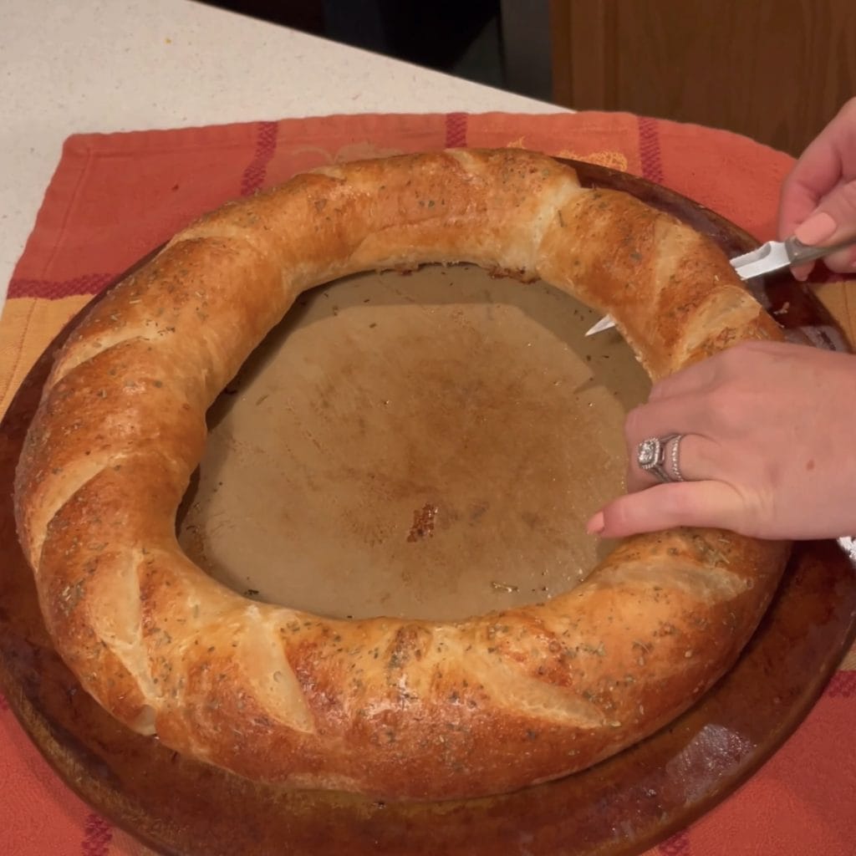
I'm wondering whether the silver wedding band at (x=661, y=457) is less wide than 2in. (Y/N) Y
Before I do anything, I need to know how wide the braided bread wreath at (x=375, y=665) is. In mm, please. approx. 310mm
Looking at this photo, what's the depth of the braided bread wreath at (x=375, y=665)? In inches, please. approx. 22.2in
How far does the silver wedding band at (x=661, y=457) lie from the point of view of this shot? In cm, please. approx. 56.1cm
